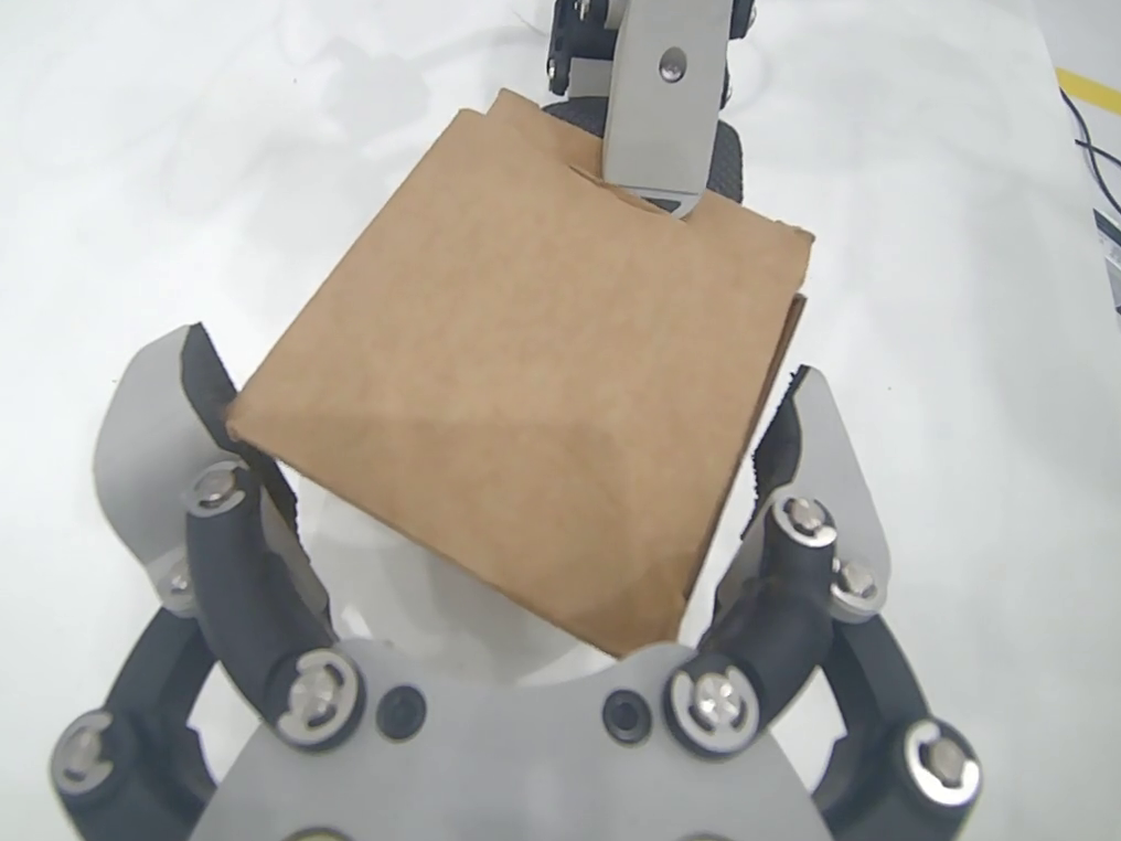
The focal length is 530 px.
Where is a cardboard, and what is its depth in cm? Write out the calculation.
Location: (534, 371)
Endpoints: (342, 260), (742, 460)
Size in pixels = √((742 - 342)² + (460 - 260)²) = 447 px
Actual size ≈ 8.6 cm
Depth = focal length × actual size / size in pixels = 530 × 8.6 / 447 = 10.2 cm
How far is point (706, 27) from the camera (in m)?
0.10
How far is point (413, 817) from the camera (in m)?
0.05
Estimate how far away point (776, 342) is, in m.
0.11
